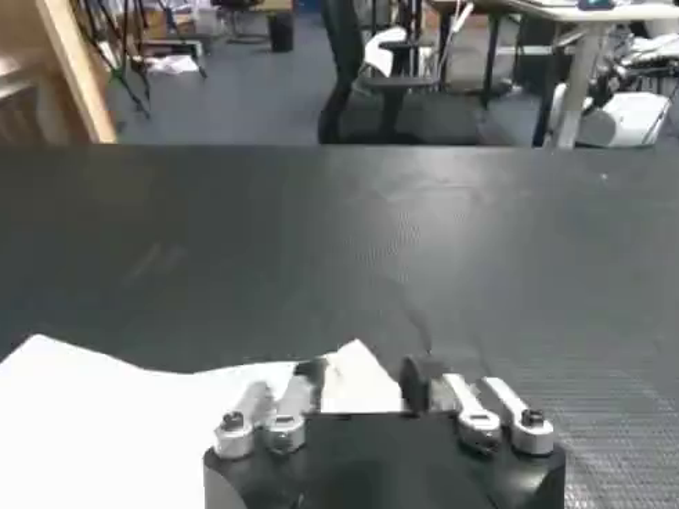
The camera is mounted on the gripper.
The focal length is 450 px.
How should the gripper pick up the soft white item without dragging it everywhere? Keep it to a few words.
Pinch an edge and lift gently.
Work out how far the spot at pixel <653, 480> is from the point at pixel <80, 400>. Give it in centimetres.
26.0
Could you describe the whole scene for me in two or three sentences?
A gripper with dark and silver parts is over a dark, textured surface, with a bright white sheet-like item at the lower left. Beyond the surface is a cluttered room with a grey floor, a black office chair, tables and tripod-like stands.
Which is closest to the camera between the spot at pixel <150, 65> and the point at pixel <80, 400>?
point at pixel <80, 400>
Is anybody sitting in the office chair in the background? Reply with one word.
No
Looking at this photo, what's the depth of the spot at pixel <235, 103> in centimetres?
349.8
